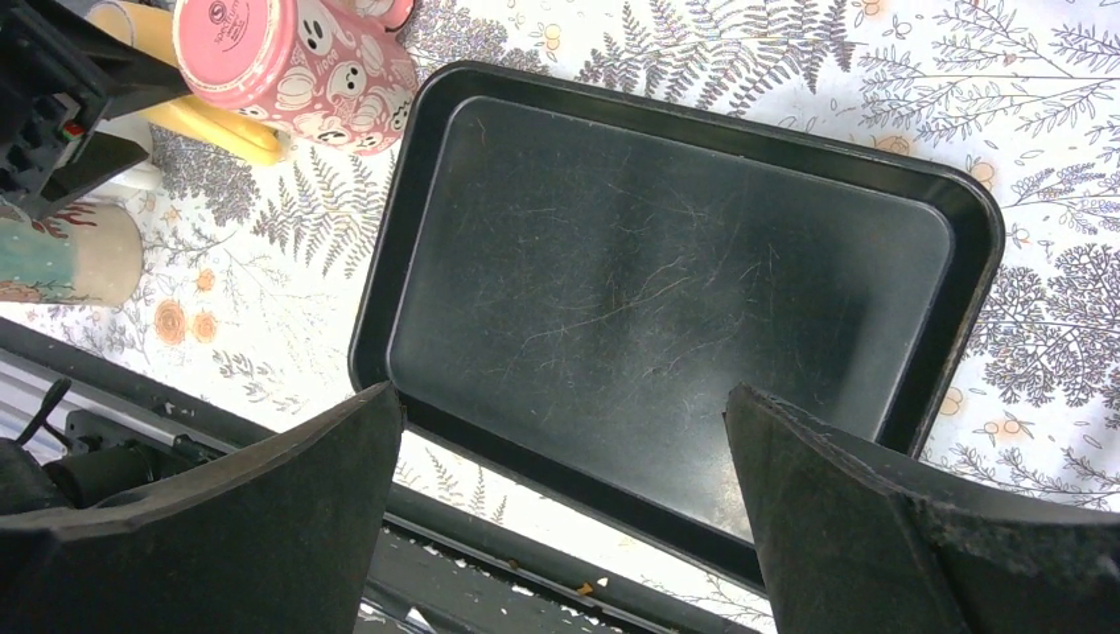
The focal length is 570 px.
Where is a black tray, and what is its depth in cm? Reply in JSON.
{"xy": [437, 119], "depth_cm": 38.1}
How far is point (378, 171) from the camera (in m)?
0.411
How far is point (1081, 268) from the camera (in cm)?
27.6
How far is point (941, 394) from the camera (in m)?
0.277
